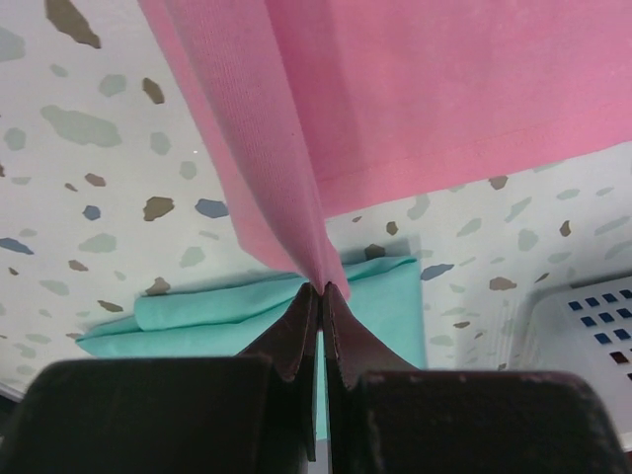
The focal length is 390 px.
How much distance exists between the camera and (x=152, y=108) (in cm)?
15.1

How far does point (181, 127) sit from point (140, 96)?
1.8 centimetres

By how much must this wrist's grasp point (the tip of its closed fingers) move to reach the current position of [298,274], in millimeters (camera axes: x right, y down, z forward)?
(-13, 0, 76)

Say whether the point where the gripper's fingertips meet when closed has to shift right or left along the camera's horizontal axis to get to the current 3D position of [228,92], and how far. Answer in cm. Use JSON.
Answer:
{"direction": "left", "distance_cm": 2.4}

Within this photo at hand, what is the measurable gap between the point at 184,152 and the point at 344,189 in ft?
0.242

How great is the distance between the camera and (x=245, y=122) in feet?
0.357

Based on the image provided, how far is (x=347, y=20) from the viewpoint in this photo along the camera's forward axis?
13.5 cm

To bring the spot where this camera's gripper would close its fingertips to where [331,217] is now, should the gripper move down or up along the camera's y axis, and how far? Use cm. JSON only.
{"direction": "up", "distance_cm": 3.1}

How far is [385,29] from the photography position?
138 mm

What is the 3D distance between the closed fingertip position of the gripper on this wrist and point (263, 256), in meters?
0.071

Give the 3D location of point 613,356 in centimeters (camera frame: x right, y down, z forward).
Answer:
(15.9, 6.2, 21.0)

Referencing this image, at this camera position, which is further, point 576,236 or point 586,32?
point 576,236

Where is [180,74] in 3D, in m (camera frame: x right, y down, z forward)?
(-0.053, -0.062, 0.141)

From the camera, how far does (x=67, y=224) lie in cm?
18.8

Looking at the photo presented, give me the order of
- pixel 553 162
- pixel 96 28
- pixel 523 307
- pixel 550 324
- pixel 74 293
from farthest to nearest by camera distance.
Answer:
pixel 523 307 > pixel 550 324 > pixel 74 293 > pixel 553 162 > pixel 96 28

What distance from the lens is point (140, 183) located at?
0.175 m

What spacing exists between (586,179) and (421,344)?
14.7 cm

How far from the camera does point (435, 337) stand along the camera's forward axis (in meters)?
0.300

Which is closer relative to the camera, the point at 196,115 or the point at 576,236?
the point at 196,115

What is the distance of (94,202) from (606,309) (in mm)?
291

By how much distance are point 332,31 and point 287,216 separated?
0.227 feet

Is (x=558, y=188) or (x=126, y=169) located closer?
(x=126, y=169)

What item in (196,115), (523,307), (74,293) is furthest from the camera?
(523,307)

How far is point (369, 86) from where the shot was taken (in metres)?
0.153

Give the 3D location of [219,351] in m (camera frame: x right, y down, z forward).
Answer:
(-0.063, 0.065, 0.235)

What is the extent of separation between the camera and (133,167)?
169 mm

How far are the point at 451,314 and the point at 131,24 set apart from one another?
0.250 metres
